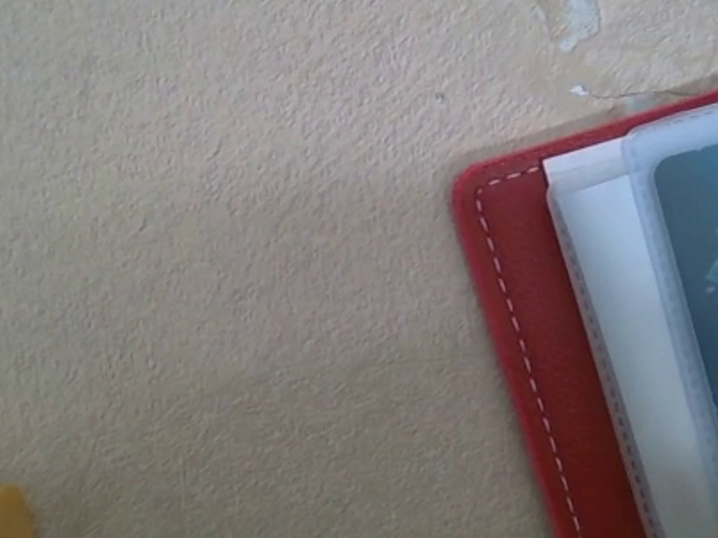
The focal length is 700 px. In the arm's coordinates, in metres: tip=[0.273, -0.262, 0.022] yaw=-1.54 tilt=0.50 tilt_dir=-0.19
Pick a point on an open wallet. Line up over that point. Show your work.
Open wallet: pixel (513, 361)
Going straight down, the gripper lands at: (363, 489)
Error right in the image: about 0.021 m
Error up in the image: about 0.018 m
Image right, in the arm's axes = (cos(yaw), sin(yaw)) = (cos(-1.54), sin(-1.54)) = (0.031, -1.000)
Image up, in the arm's axes = (-sin(yaw), cos(yaw)) = (1.000, 0.031)
Move = error right * image right + error up * image up = 0.021 * (0.031, -1.000) + 0.018 * (1.000, 0.031) = (0.019, -0.020) m
New position = tip + move = (0.273, -0.262) + (0.019, -0.020) = (0.292, -0.282) m
Length of the move = sqrt(0.019^2 + (-0.020)^2) = 0.028 m
Lined up before moving (within 0.02 m)? 0.028 >= 0.02, so no
